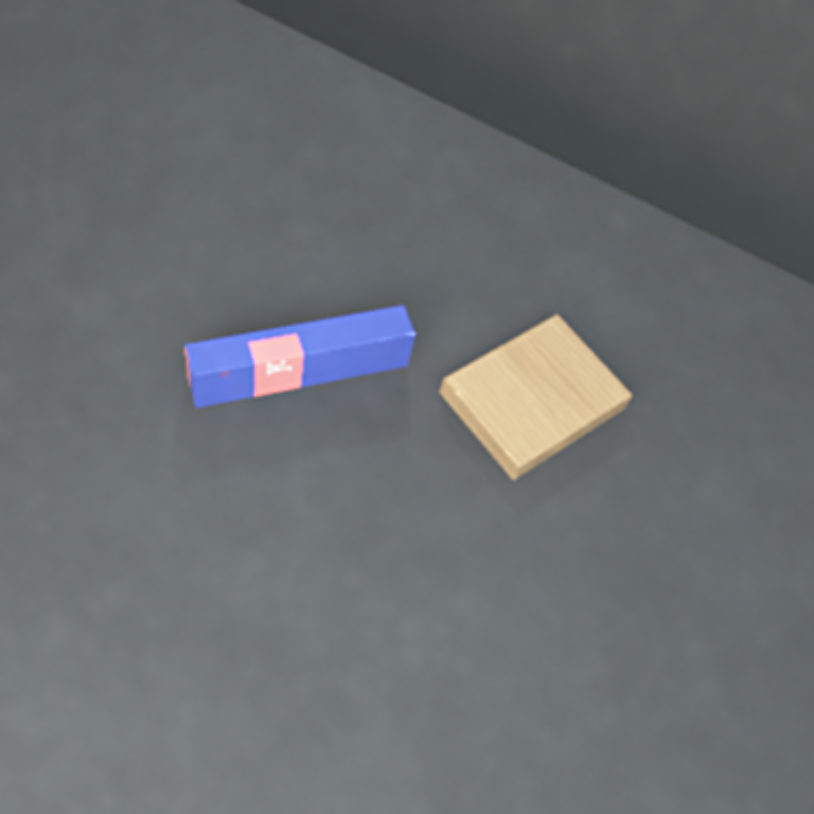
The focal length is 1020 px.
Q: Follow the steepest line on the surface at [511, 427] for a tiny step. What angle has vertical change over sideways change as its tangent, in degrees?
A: ~0 degrees
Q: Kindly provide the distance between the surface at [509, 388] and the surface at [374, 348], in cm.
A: ~9 cm
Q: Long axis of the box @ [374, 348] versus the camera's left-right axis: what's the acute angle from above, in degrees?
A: ~18 degrees
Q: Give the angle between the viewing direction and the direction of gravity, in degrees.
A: ~32 degrees
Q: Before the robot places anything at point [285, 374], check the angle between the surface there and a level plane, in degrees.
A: ~90 degrees
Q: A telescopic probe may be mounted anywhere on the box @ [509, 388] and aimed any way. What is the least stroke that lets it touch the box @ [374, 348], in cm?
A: ~3 cm
